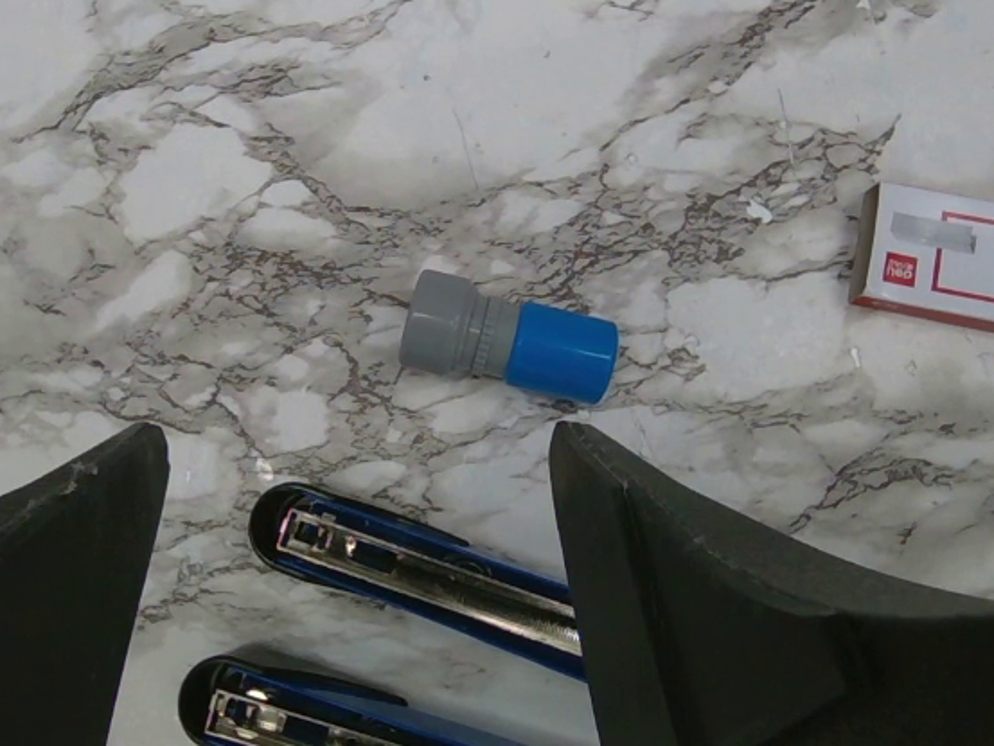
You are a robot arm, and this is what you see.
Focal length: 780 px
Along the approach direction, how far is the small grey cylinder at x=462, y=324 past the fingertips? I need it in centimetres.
7.6 cm
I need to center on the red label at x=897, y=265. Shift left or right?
right
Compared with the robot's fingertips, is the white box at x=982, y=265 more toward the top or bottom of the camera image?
top
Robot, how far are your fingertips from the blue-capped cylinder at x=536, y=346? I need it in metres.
0.102 m
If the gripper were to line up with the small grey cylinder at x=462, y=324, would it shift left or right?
right
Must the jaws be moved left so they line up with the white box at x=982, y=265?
nope
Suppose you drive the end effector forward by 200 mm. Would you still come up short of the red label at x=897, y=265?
nope
